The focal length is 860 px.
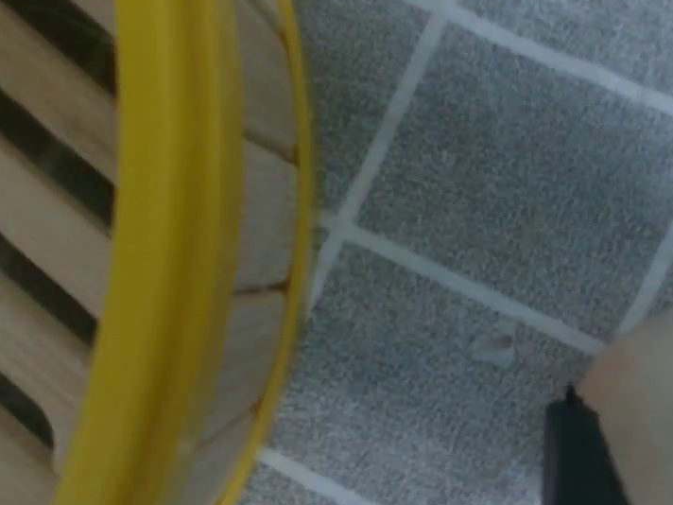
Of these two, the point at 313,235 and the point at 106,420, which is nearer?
the point at 106,420

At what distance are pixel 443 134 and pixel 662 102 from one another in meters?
0.037

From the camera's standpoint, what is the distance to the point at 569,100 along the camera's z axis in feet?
0.472

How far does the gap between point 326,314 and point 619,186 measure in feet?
0.177

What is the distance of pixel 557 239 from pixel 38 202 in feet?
0.270

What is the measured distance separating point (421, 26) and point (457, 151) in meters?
0.023

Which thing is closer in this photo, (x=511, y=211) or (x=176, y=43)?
(x=176, y=43)

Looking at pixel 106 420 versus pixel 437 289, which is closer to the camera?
pixel 106 420

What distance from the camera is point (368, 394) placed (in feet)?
0.476

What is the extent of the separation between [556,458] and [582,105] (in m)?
0.070

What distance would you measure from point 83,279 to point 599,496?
3.14 inches

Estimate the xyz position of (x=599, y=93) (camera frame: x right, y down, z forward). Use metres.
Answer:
(0.044, -0.027, 0.143)

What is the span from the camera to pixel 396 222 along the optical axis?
146 millimetres

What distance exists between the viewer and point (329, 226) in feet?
0.486

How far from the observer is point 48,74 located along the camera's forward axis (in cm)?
13.1

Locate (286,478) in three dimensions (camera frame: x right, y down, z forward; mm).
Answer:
(-8, 39, 146)

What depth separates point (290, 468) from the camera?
0.146 meters

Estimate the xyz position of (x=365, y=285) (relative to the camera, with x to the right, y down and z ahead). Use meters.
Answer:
(0.005, 0.006, 0.147)

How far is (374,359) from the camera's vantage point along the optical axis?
14.5 centimetres

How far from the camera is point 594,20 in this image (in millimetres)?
144

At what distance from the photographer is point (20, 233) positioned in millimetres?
131
